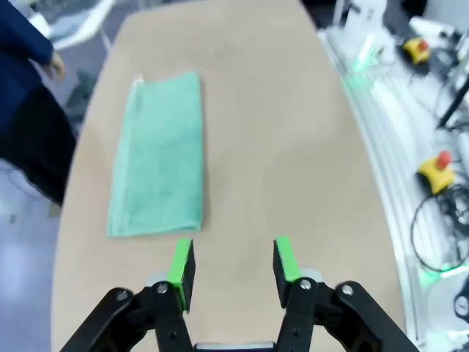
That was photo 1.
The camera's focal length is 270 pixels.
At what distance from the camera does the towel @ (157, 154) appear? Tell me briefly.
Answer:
Looks like 48.7 cm.
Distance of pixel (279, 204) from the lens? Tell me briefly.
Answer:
Close to 42.7 cm.
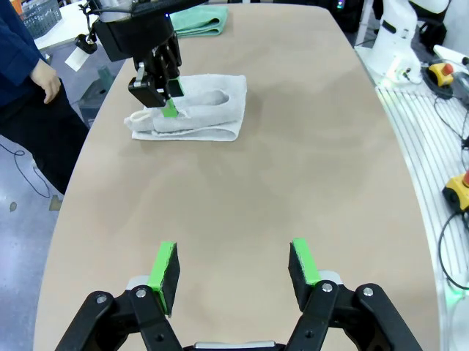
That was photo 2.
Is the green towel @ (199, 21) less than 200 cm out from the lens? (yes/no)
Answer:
yes
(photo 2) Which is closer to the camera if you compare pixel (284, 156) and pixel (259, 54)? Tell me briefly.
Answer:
Pixel (284, 156) is in front.
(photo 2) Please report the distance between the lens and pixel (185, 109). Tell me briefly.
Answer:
The camera is 46.7 cm from pixel (185, 109).
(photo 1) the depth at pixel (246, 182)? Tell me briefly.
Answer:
Looks like 45.0 cm.
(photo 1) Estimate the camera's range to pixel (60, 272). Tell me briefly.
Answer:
About 39.5 cm.
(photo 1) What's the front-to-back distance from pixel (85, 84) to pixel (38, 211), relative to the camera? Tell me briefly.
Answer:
25.0 cm behind.
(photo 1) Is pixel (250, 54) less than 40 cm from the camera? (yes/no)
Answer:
no
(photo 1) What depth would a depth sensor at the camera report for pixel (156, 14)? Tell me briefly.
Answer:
Roughly 74.3 cm from the viewpoint.
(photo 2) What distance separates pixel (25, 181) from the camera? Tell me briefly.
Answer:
Maybe 152.5 cm.
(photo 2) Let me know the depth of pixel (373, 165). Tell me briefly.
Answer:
Pixel (373, 165) sits about 40.4 cm away.
